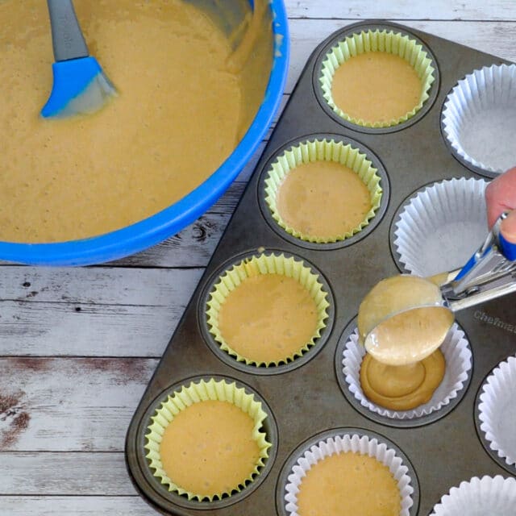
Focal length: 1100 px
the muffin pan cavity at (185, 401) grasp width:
0.071 m
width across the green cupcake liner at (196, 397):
0.061 m
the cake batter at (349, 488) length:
0.049 m
